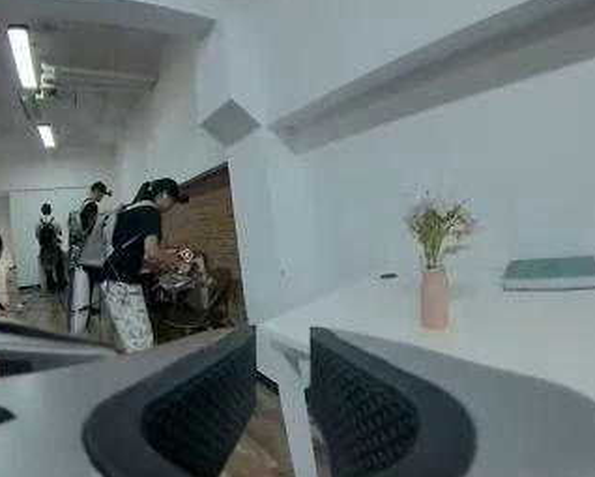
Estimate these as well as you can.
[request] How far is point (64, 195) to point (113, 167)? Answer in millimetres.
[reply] 1190 mm
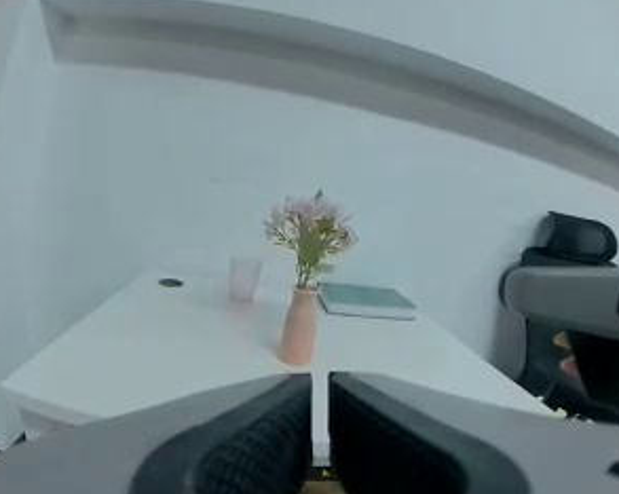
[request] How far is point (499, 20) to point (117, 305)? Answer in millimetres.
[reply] 1283 mm
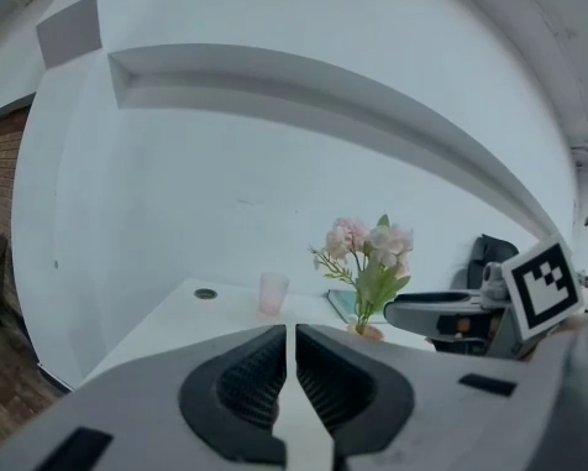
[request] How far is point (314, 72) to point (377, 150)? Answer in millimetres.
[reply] 356 mm
